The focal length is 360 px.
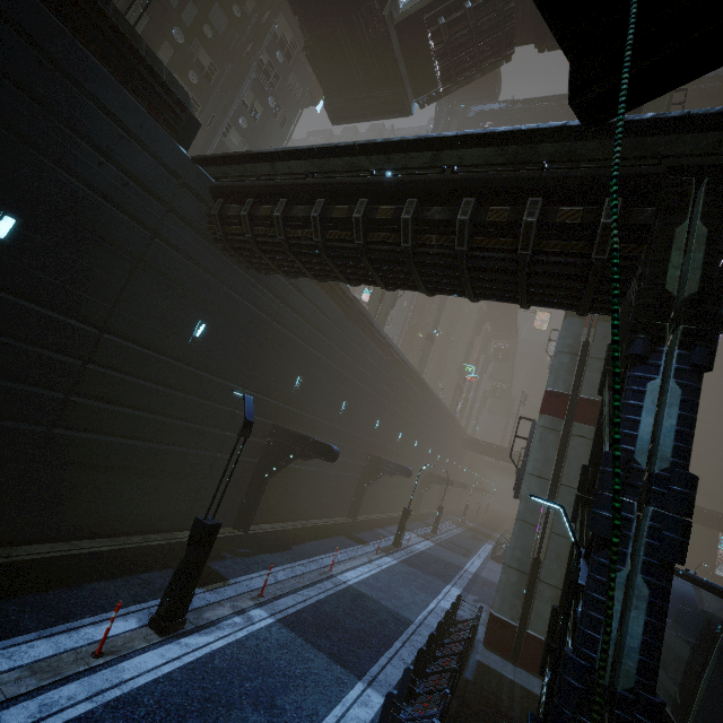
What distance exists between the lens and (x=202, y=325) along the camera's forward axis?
42.4 feet

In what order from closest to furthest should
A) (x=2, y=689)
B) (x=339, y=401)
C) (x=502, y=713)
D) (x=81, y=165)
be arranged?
(x=2, y=689)
(x=81, y=165)
(x=502, y=713)
(x=339, y=401)

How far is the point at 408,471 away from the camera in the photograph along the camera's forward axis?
26031mm

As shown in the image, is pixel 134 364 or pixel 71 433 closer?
pixel 71 433

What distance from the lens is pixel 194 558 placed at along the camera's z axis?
8453mm

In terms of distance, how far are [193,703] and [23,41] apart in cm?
1380

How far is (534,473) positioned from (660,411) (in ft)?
31.7

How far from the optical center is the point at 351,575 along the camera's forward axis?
15.8 meters

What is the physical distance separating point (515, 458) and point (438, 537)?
93.8ft

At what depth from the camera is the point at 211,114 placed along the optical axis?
22781mm

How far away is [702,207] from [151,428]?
49.2ft

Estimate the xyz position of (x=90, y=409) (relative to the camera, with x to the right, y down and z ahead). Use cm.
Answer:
(-768, 136, 1026)

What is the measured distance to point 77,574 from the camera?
921cm

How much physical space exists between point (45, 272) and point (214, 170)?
582 centimetres

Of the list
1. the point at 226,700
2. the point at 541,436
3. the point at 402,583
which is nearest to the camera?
the point at 226,700

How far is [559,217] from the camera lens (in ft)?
23.2

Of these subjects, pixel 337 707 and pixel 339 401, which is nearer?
pixel 337 707

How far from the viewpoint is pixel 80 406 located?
10.0 meters

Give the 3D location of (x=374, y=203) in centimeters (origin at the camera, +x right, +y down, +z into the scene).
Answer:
(34, -407, 934)

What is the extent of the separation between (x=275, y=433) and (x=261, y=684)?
10124 mm

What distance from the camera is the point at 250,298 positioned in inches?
570

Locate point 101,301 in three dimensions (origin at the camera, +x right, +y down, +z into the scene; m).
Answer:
(-7.28, -1.69, 10.10)

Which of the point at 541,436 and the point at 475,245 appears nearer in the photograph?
the point at 475,245
